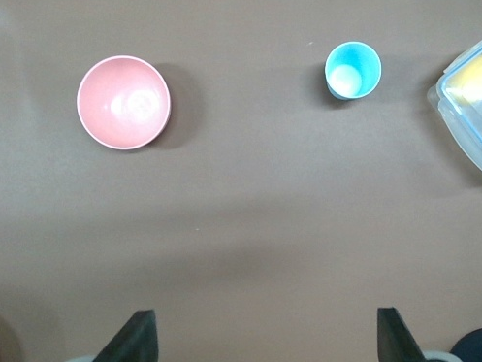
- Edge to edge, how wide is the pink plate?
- 13.4 cm.
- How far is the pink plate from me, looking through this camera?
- 58.4 cm.
